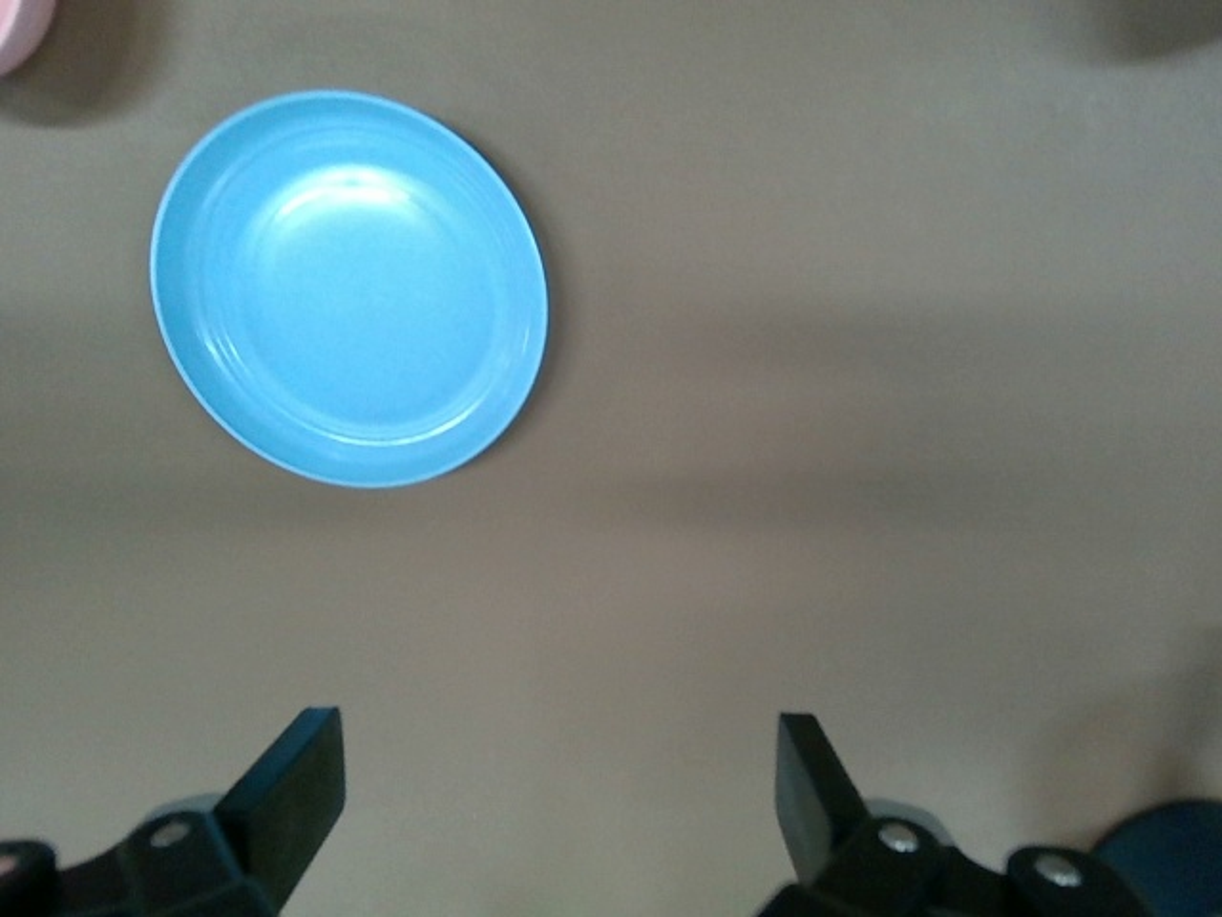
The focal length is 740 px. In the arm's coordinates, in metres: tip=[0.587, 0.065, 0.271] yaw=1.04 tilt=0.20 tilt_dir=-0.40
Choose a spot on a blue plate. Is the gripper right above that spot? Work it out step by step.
Blue plate: at (346, 266)
Spot straight below the gripper: (578, 419)
Offset right in the image ≈ -0.119 m
Offset up in the image ≈ 0.087 m
Image right, in the arm's axes = (cos(yaw), sin(yaw)) = (cos(1.04), sin(1.04)) = (0.506, 0.862)
Image up, in the arm's axes = (-sin(yaw), cos(yaw)) = (-0.862, 0.506)
Move = offset right × image right + offset up × image up = -0.119 × (0.506, 0.862) + 0.087 × (-0.862, 0.506) = (-0.135, -0.059) m
New position = tip + move = (0.587, 0.065) + (-0.135, -0.059) = (0.452, 0.006) m
Length of the move = √((-0.135)² + (-0.059)²) = 0.147 m
Lined up (within 0.02 m)? 0.147 ≥ 0.02, so no
